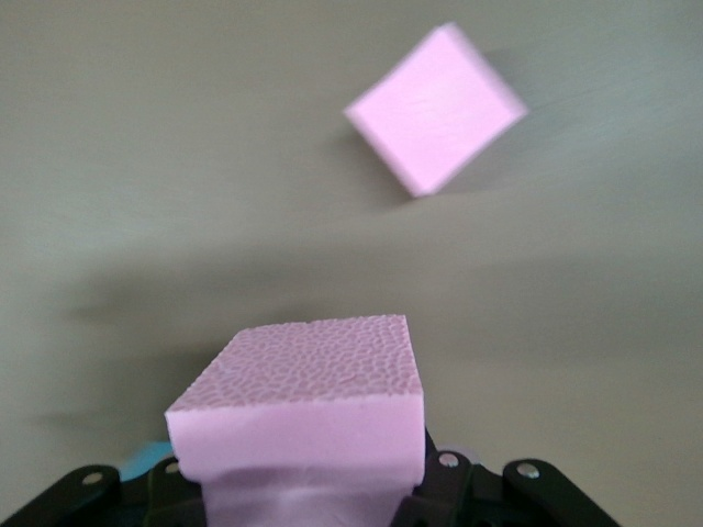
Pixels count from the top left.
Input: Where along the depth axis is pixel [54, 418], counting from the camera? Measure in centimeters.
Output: 35.1 centimeters
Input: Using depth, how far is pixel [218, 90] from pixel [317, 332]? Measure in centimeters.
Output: 21.9 centimeters
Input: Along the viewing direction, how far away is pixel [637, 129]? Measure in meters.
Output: 0.256 meters
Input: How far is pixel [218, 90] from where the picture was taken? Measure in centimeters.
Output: 28.8 centimeters
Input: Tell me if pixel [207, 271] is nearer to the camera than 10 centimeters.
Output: no
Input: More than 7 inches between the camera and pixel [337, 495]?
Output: no
